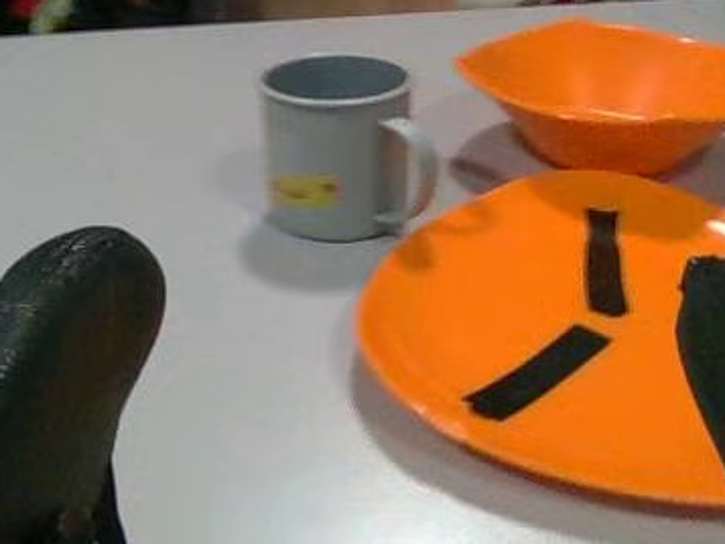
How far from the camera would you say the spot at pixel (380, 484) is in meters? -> 0.305 meters
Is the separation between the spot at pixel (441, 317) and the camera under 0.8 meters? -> yep
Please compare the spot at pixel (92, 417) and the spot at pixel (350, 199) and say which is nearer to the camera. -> the spot at pixel (92, 417)
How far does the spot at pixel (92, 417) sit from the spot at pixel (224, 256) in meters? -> 0.364 meters
